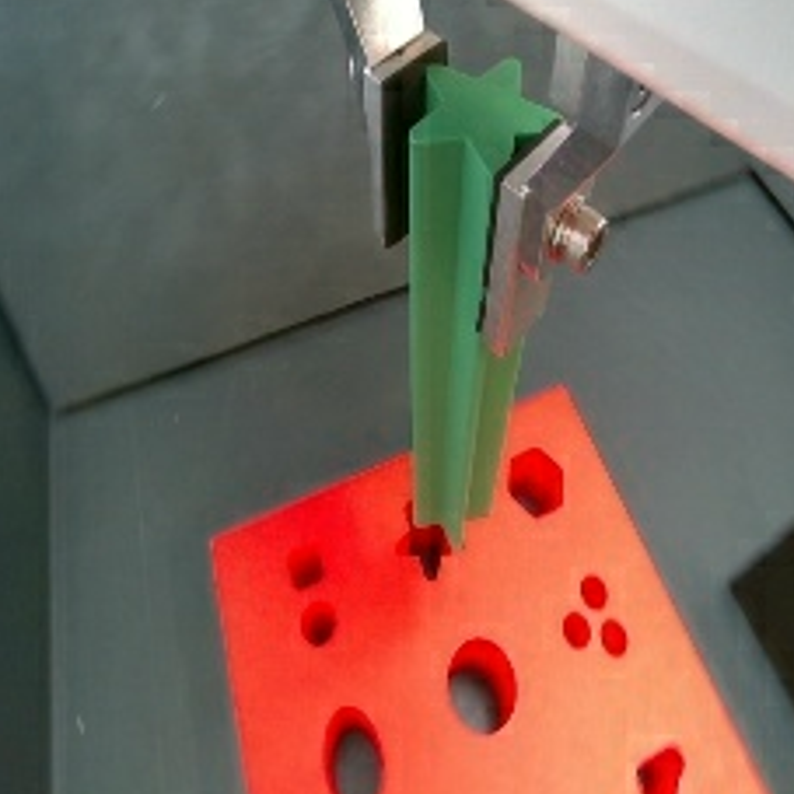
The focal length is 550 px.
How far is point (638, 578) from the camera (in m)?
0.305
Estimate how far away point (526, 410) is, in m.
0.352
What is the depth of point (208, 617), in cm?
33.3
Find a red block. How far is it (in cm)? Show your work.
Pixel: (610, 708)
Opposite edges: (246, 781), (670, 599)
Span in pixels = sqrt((670 - 246)**2 + (781 - 599)**2) = 461 px
True span ~ 23.0 cm
Depth = focal length * true span / span in pixels = 550 * 23.0 / 461 = 27.4 cm
